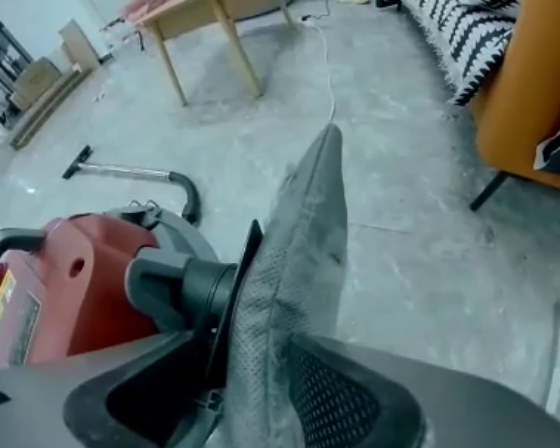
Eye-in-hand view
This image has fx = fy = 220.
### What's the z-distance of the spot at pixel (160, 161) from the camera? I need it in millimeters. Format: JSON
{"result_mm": 818}

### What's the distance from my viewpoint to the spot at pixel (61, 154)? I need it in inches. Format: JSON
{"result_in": 48.7}

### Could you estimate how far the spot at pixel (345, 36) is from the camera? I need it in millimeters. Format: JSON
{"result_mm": 1049}

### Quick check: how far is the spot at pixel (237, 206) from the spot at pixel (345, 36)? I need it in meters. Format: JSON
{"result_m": 1.182}

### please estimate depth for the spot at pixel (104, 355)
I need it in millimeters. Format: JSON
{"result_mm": 54}

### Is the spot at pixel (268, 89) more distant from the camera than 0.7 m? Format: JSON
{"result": true}

